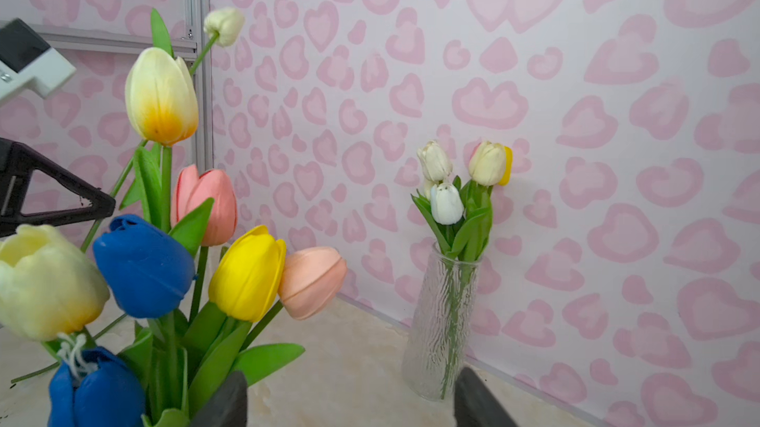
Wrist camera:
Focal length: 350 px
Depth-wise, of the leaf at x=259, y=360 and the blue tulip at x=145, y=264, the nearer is the blue tulip.
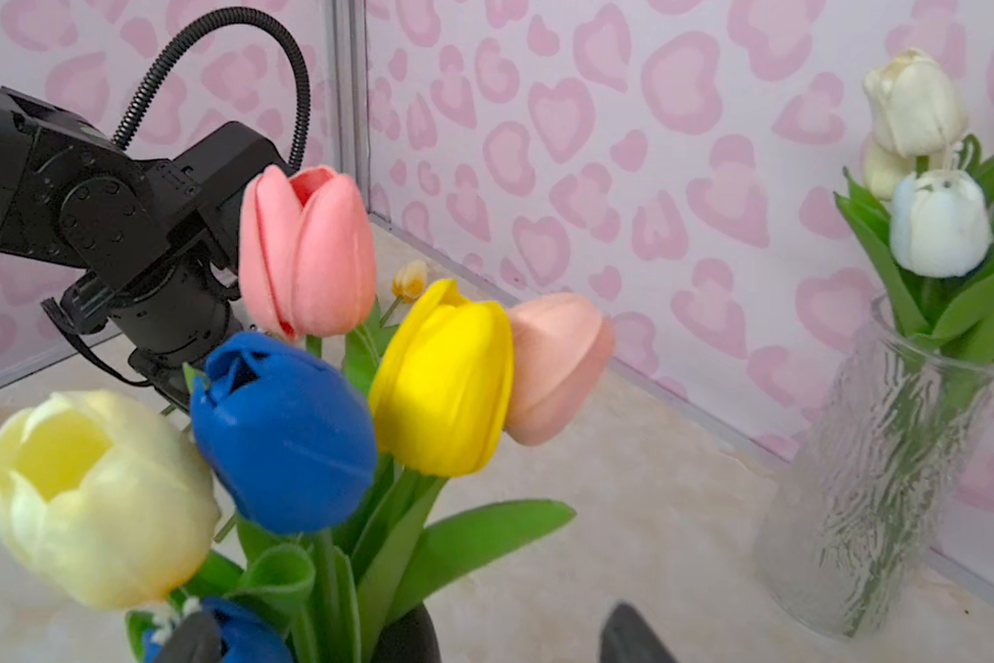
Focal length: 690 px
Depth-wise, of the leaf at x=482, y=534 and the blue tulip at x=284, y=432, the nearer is the blue tulip.
